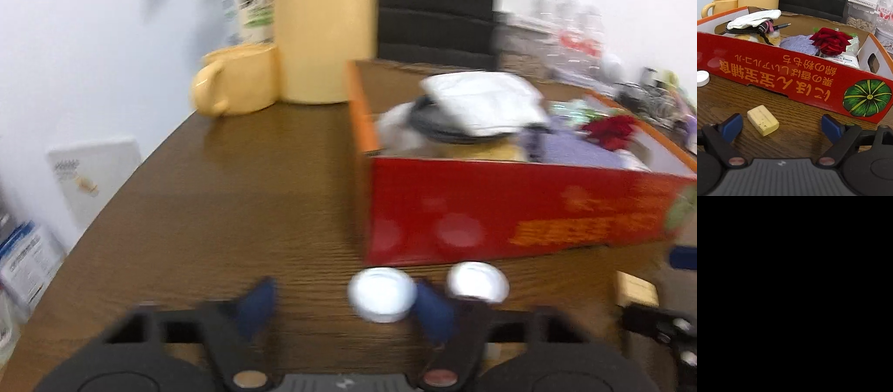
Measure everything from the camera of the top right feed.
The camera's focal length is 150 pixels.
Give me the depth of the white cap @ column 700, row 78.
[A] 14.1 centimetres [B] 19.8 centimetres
[B]
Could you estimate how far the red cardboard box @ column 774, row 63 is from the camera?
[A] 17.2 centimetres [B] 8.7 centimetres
[A]
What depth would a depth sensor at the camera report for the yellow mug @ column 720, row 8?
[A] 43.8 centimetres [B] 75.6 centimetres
[A]
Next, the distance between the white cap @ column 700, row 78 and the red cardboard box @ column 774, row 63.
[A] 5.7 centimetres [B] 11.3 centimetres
[B]
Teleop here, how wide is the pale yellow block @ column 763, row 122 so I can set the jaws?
2.3 centimetres
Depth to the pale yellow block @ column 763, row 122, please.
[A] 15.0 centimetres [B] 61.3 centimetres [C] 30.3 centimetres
[A]
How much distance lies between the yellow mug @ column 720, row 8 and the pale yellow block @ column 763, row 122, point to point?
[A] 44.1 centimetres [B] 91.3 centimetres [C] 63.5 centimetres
[A]
